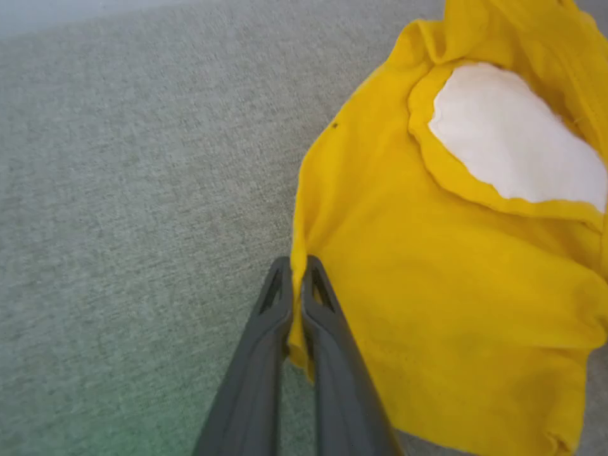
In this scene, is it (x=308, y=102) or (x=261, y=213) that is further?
(x=308, y=102)

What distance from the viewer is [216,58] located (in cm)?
14.4

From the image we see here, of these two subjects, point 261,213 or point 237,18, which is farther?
point 237,18

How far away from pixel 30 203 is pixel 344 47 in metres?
0.151

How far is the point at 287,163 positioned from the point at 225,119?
3.3 cm

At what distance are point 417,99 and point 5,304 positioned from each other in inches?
6.85

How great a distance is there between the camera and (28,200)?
10.7 centimetres

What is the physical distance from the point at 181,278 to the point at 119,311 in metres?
0.020

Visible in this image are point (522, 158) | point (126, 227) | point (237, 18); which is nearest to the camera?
point (126, 227)

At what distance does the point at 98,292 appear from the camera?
99 millimetres

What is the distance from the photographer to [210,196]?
0.115m

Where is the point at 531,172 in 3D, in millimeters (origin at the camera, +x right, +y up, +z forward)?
(95, 23, 126)

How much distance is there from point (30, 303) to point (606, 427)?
0.197 meters

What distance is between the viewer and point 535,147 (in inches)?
5.06

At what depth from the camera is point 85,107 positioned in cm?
12.6

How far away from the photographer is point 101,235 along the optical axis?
0.105 meters

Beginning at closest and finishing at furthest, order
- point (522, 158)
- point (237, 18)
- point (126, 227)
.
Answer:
point (126, 227) < point (522, 158) < point (237, 18)

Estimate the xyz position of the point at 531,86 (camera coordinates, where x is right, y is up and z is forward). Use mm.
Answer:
(110, 68, 144)

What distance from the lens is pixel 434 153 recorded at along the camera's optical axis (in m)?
0.133

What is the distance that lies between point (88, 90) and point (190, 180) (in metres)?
0.065

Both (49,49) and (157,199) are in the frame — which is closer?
(157,199)

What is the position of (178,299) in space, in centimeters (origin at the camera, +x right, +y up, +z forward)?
(-4.1, -2.3, 10.2)

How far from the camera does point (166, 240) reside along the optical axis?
0.353ft
